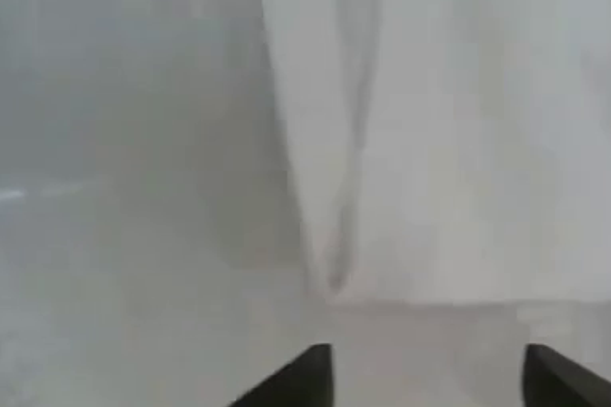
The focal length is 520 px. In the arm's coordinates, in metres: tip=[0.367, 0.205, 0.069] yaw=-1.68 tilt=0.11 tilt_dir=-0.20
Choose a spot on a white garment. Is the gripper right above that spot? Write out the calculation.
White garment: pixel (587, 146)
Going straight down, the gripper lands at: (412, 289)
Error right in the image: about 0.053 m
Error up in the image: about 0.046 m
Image right, in the arm's axes = (cos(yaw), sin(yaw)) = (cos(-1.68), sin(-1.68)) = (-0.109, -0.994)
Image up, in the arm's axes = (-sin(yaw), cos(yaw)) = (0.994, -0.109)
Move = error right * image right + error up * image up = 0.053 * (-0.109, -0.994) + 0.046 * (0.994, -0.109) = (0.040, -0.058) m
Goal = tip + move = (0.367, 0.205) + (0.040, -0.058) = (0.407, 0.147) m
Length of the move = sqrt(0.040^2 + (-0.058)^2) = 0.070 m
Lined up (within 0.02 m)? 0.070 >= 0.02, so no
